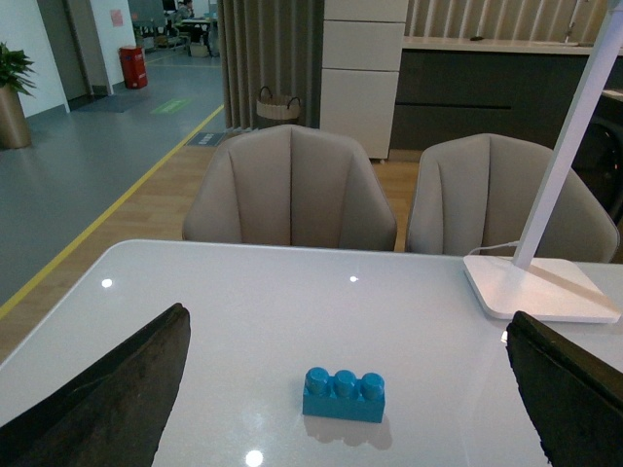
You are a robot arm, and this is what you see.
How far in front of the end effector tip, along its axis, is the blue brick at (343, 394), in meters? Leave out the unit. 0.217
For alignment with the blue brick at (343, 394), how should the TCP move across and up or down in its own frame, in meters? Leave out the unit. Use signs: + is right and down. 0.028, 0.306
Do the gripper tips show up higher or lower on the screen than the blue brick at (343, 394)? higher
